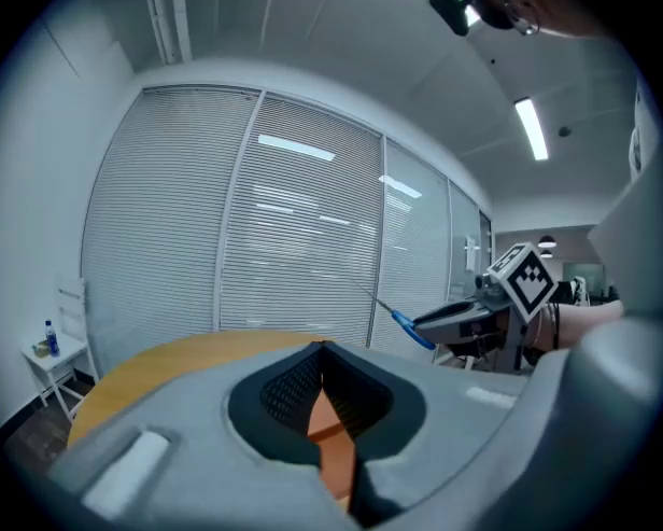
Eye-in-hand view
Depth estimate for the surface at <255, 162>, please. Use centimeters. ~85.9 centimeters.
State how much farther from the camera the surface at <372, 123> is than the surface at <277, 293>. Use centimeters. ~28.9 centimeters.
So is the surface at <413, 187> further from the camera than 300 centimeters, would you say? No.
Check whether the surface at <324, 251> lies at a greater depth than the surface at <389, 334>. No.
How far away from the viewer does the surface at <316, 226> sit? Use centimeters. ~103.9 centimeters.
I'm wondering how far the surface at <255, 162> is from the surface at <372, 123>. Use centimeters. ~119.0 centimeters.
